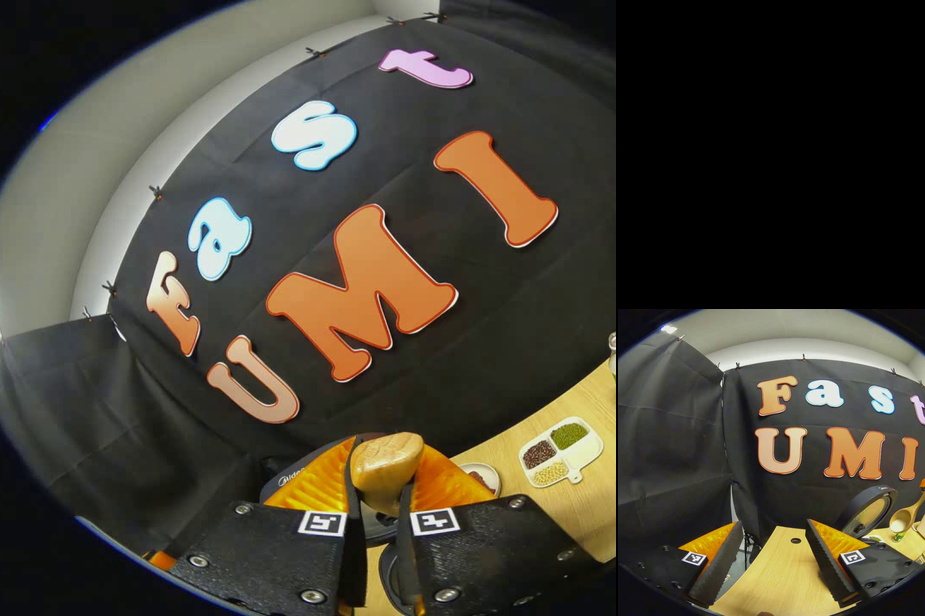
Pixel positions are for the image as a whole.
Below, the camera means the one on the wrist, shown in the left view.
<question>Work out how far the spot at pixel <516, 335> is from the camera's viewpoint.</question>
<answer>around 45.6 centimetres</answer>
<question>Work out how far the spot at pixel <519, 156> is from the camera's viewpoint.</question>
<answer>around 36.6 centimetres</answer>
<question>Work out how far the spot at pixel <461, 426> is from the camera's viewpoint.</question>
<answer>around 54.9 centimetres</answer>
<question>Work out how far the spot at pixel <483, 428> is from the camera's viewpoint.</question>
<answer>around 52.4 centimetres</answer>
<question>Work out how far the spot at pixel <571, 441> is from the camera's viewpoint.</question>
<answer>around 26.4 centimetres</answer>
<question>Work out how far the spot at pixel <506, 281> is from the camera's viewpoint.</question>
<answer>around 44.7 centimetres</answer>
